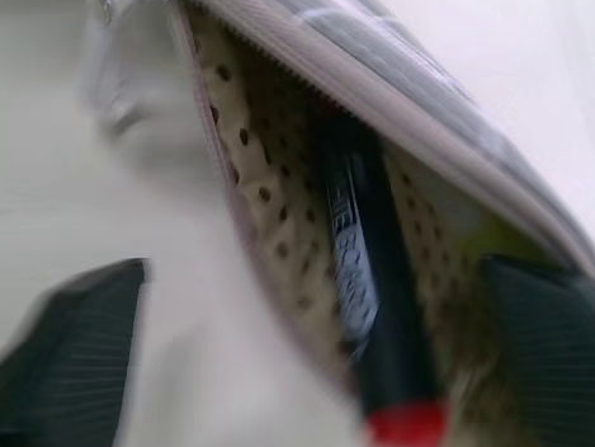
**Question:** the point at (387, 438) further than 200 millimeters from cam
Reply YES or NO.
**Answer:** NO.

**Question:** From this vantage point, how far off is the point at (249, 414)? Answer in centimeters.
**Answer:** 13.3 centimeters.

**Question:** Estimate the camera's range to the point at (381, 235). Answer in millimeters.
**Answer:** 116 millimeters.

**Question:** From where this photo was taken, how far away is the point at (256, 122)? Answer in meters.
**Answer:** 0.122 meters.

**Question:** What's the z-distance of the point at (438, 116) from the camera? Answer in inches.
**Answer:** 3.6 inches.

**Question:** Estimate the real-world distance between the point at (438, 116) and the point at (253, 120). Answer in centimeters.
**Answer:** 4.8 centimeters.

